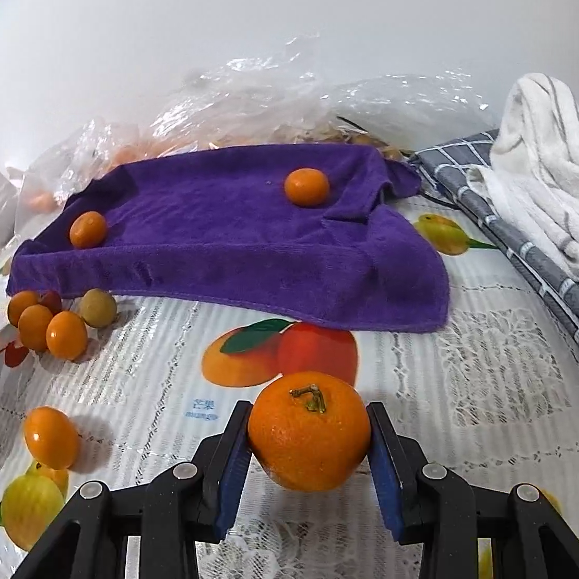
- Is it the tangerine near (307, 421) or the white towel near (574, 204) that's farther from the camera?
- the white towel
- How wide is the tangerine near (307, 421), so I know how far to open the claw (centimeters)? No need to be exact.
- approx. 4 cm
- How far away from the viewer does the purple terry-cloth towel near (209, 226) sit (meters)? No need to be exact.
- approx. 0.26 m
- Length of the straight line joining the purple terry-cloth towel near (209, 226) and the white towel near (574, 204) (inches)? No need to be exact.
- approx. 12 in
